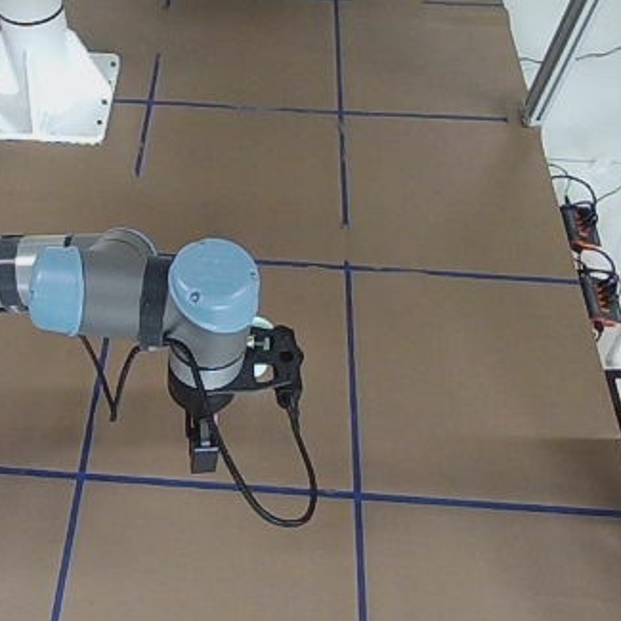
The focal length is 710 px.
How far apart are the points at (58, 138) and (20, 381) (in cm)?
53.4
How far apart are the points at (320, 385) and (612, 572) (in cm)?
46.4
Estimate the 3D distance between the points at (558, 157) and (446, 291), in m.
0.56
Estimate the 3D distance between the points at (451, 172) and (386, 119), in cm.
18.2
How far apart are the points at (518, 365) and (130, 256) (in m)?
0.78
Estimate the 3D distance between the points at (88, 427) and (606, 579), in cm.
74.6
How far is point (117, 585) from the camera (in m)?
0.94
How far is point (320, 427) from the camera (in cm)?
106.9
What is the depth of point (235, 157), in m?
1.39
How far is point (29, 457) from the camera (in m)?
1.04
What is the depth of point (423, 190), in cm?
134.6
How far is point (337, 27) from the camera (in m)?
1.64
